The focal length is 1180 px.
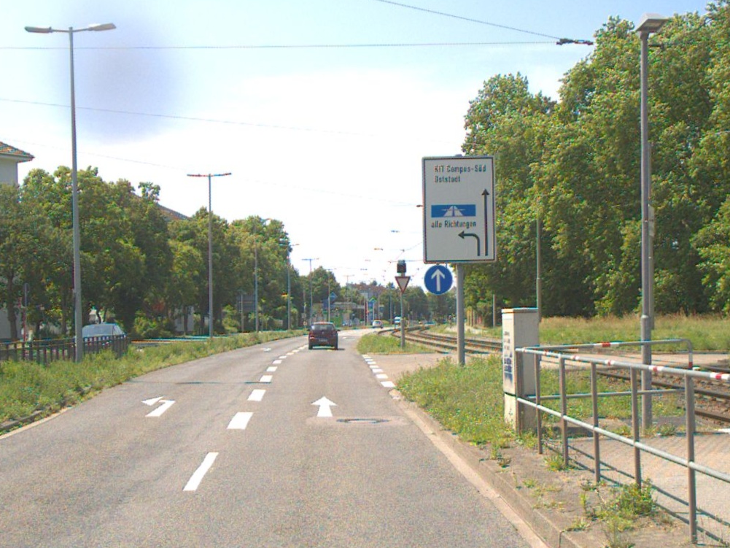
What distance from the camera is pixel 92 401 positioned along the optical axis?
22034 mm

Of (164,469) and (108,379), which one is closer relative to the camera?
(164,469)

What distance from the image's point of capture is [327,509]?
9641 mm

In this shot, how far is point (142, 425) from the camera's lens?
17082mm

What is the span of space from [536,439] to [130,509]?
4.97m

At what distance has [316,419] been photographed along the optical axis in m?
17.8

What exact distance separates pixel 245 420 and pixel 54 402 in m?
3.98

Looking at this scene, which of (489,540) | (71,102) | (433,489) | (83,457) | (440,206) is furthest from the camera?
(71,102)

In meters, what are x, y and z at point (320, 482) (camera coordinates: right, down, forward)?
(-0.42, 1.90, 11.14)

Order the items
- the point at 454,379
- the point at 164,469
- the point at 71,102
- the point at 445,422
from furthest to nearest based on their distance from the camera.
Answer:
1. the point at 71,102
2. the point at 454,379
3. the point at 445,422
4. the point at 164,469

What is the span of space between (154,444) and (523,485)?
5899 millimetres

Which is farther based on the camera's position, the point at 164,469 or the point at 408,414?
the point at 408,414

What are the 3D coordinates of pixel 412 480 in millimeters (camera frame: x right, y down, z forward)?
(458, 1897, 11286)

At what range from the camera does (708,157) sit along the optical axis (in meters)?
79.9

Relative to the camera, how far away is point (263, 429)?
16502 millimetres

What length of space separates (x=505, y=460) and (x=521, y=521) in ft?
6.92

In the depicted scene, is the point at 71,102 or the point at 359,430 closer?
the point at 359,430

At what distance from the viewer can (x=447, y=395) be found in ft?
61.0

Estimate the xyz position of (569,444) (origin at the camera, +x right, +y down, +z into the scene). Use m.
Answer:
(2.21, 1.76, 12.75)

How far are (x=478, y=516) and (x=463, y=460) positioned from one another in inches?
143

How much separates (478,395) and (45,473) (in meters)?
8.07

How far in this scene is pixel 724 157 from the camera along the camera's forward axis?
253 ft

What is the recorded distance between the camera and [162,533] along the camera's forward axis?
8360 mm
